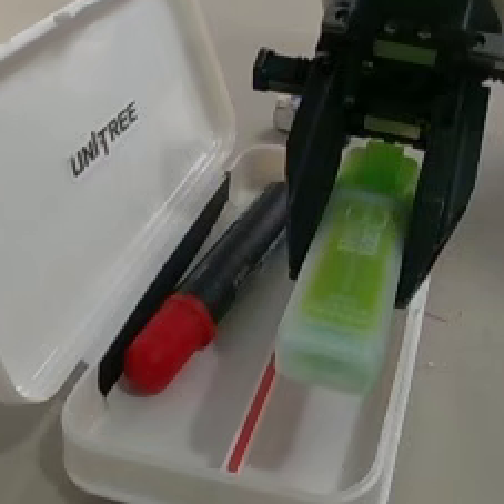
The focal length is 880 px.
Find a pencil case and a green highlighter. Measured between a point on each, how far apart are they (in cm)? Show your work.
Pencil case: at (354, 456), depth ≈ 22.5 cm
Green highlighter: at (349, 269), depth ≈ 22.4 cm
Difference across the image ≈ 4.9 cm
Depth difference = 22.5 - 22.4 = 0.1 cm
Total distance = √(difference across the image² + depth difference²) = √(4.9² + 0.1²) = 4.9 cm
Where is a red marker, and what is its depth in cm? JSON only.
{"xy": [194, 307], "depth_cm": 26.7}
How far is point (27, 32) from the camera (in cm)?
25.1
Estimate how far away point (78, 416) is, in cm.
23.6
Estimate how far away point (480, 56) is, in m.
0.243
